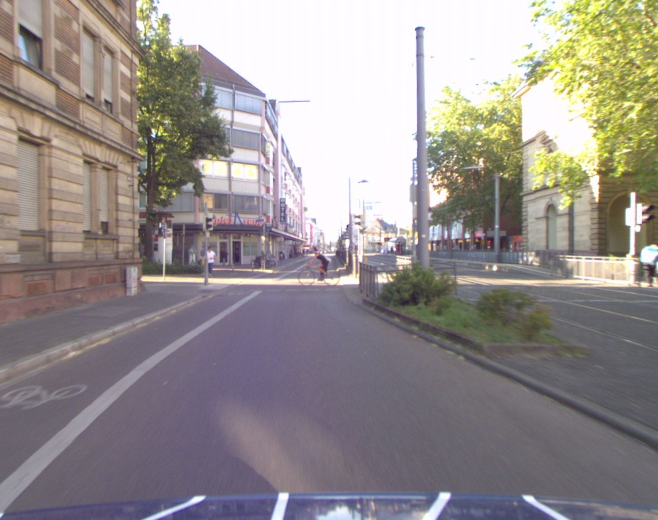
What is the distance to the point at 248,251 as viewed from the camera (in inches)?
1747

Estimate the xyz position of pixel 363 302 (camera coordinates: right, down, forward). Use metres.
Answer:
(0.97, 1.35, 15.17)

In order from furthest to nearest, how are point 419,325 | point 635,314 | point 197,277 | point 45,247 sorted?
point 197,277
point 635,314
point 45,247
point 419,325

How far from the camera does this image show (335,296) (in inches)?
704

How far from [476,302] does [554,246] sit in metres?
28.9

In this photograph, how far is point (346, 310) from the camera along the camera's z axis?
13620 mm

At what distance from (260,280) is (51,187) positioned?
41.9ft

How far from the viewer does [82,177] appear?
12.9 m

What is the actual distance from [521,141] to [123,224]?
4304cm

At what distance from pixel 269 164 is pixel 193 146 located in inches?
735

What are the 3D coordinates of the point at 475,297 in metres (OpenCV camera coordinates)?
(4.72, 1.25, 16.38)

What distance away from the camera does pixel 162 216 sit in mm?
32985

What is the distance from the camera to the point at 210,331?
9748 millimetres

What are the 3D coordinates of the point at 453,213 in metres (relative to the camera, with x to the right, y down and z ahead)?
(14.56, -5.59, 59.23)

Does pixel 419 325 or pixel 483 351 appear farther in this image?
pixel 419 325

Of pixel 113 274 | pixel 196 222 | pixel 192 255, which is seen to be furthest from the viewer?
pixel 196 222

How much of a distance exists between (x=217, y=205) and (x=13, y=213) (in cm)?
3220

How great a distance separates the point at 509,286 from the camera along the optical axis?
21524 millimetres

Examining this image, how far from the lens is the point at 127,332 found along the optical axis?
941 cm

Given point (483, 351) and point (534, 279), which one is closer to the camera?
point (483, 351)

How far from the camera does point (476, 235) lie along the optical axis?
73.0 m

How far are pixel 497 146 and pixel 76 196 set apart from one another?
45.3 m

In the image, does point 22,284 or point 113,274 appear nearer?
point 22,284
